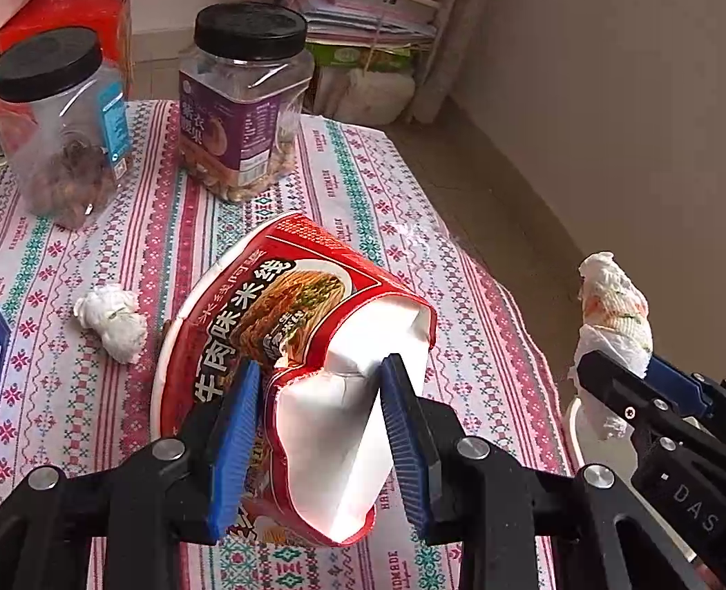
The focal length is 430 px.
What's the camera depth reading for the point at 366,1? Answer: 74.0 centimeters
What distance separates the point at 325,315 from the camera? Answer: 12.0 centimeters
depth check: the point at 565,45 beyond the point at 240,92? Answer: yes
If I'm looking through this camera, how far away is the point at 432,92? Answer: 94.1 centimeters
